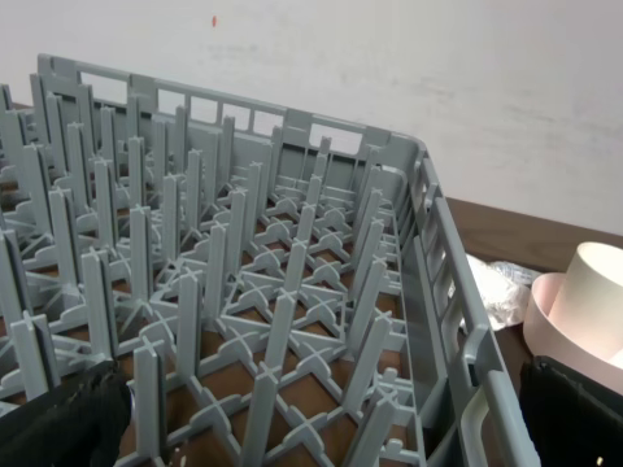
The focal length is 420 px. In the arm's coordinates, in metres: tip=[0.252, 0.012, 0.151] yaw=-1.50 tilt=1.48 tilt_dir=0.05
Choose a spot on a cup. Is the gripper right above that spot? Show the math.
Cup: at (618, 291)
Spot straight below the gripper: below the picture
Offset right in the picture: about 0.229 m
Offset up in the picture: about 0.166 m
Picture right, in the arm's axes = (cos(yaw), sin(yaw)) = (cos(-1.50), sin(-1.50)) = (0.071, -0.997)
Picture up, in the arm's axes = (-sin(yaw), cos(yaw)) = (0.997, 0.071)
Move = offset right * picture right + offset up * picture up = 0.229 * (0.071, -0.997) + 0.166 * (0.997, 0.071) = (0.182, -0.217) m
Goal = tip + move = (0.252, 0.012) + (0.182, -0.217) = (0.434, -0.205) m
Distance to move = sqrt(0.182^2 + (-0.217)^2) = 0.283 m
Lined up (within 0.02 m)? 0.283 >= 0.02, so no
